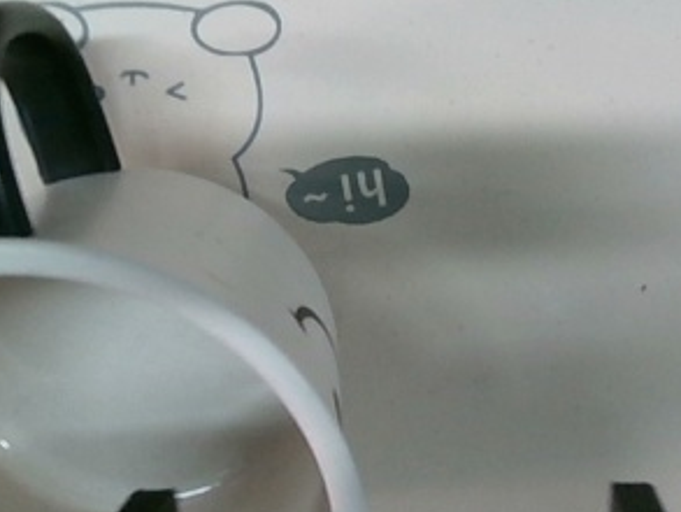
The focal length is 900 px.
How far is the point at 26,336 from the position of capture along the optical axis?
0.22 m

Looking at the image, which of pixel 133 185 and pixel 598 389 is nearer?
pixel 133 185

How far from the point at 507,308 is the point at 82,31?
0.386 feet

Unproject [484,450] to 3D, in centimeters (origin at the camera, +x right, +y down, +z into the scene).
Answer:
(3.7, 4.9, 23.1)

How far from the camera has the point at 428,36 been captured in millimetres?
205

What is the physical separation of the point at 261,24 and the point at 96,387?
0.303 ft

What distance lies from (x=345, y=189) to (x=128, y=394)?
0.228 feet

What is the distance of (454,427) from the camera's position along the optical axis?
22.9cm

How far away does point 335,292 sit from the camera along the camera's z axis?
0.22 m

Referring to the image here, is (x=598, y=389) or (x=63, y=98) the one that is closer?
(x=63, y=98)

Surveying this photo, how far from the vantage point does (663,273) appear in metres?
0.22

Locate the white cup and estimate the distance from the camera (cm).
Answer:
(54, 406), 22.1 cm

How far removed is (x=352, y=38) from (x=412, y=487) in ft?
0.37

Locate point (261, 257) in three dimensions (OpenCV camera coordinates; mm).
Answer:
(-14, 0, 173)

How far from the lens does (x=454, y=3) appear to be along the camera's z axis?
0.666 ft

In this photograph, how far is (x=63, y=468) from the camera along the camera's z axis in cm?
22.5

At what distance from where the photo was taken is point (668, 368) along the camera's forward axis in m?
0.23
